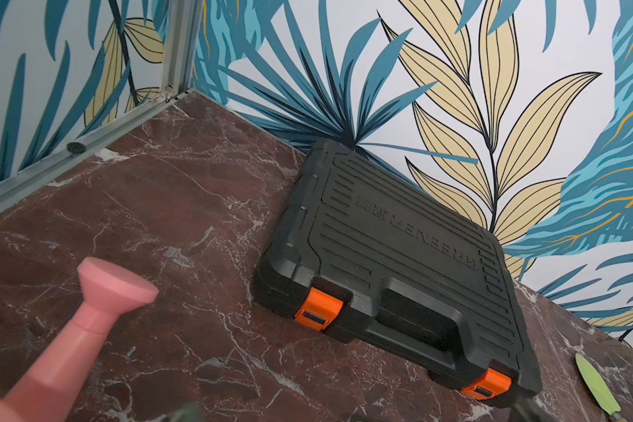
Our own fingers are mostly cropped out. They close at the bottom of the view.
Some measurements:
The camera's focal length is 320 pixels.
[request] Report fingertip-to-watering can seen at 62,359 range.
[reply] around 7 inches
